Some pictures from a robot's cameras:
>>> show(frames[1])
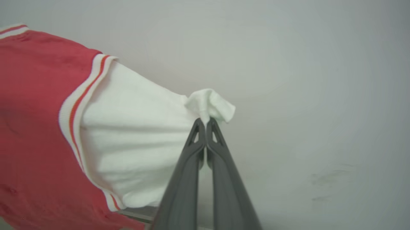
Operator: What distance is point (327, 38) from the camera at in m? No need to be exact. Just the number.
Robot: 0.26
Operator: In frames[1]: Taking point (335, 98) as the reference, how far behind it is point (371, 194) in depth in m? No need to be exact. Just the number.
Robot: 0.11
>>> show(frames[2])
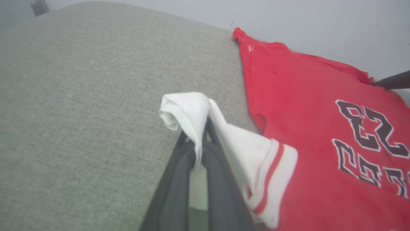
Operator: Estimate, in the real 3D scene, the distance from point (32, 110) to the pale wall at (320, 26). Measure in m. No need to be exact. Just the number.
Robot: 0.68
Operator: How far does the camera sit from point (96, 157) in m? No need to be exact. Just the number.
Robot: 0.12
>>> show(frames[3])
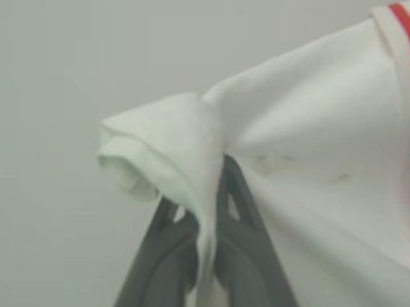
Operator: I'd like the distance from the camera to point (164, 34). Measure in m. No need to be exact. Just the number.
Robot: 0.38
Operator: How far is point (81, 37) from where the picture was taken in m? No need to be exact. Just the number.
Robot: 0.37
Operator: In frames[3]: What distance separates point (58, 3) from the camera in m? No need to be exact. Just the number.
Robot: 0.37
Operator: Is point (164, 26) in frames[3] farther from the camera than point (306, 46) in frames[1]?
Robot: Yep.
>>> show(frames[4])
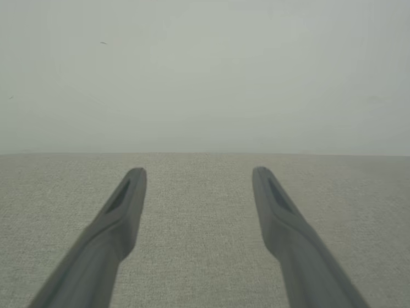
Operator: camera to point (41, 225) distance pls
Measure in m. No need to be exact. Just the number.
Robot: 0.29
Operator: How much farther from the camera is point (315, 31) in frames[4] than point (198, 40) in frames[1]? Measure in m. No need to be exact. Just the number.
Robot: 0.30
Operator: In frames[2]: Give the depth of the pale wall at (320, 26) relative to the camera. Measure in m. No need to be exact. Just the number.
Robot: 0.48
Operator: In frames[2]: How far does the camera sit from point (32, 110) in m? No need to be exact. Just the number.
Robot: 0.13
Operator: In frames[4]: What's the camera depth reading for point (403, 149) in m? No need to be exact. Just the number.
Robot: 0.75
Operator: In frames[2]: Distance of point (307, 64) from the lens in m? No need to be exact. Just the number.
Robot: 0.29
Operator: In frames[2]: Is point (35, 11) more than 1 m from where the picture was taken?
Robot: Nope.
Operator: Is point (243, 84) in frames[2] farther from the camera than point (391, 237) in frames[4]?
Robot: Nope.
